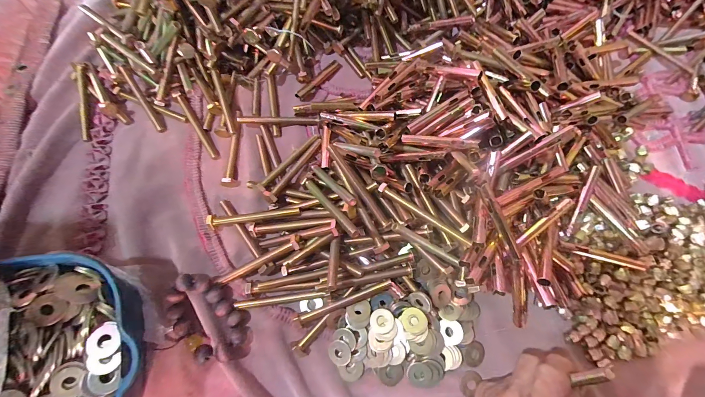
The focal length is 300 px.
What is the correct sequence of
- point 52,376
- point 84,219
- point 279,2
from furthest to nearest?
point 279,2 > point 84,219 > point 52,376

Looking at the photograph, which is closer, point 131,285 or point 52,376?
point 52,376

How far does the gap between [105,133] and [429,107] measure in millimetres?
404

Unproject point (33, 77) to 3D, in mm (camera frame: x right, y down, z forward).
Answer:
(-427, -162, 397)

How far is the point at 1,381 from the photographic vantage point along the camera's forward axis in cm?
22.7

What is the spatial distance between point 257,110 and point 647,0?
1.917ft

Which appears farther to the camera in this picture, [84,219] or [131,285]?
[84,219]

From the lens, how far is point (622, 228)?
322mm

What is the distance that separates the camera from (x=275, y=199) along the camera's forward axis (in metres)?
0.325

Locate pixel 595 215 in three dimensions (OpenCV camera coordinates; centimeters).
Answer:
(28.2, 2.0, 34.4)

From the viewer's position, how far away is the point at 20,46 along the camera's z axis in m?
0.409

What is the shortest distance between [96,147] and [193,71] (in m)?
0.151

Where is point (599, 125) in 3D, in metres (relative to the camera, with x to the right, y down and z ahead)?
(0.298, -0.088, 0.358)

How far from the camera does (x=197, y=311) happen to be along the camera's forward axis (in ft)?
0.978

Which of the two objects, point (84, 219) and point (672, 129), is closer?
point (84, 219)

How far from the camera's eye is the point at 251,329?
30.8 cm

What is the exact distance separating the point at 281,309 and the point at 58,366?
0.587 feet

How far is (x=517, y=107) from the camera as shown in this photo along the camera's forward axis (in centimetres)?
34.2

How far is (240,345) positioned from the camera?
0.295 metres

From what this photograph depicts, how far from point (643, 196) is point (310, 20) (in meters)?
0.473

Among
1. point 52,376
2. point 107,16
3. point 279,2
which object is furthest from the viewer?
point 107,16

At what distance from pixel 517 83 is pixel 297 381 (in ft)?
1.344

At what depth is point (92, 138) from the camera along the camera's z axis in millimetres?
369
